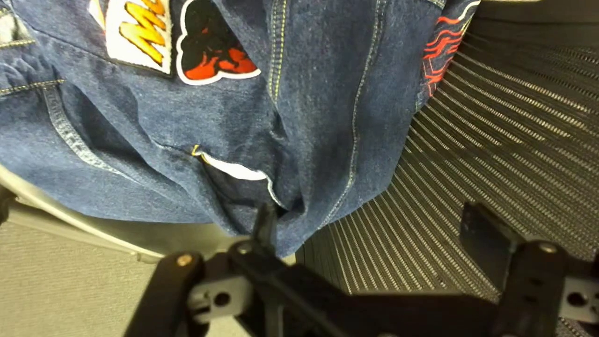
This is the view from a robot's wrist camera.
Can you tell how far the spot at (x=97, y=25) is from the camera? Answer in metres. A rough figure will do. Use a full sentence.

The distance between the lens and the spot at (x=97, y=25) is 0.28 m.

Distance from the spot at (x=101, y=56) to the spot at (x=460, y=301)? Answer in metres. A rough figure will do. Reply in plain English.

Straight-line distance, the spot at (x=460, y=301) to the spot at (x=101, y=56): 0.31 m.

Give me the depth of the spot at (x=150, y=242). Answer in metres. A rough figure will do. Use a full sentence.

The spot at (x=150, y=242) sits 0.45 m from the camera.

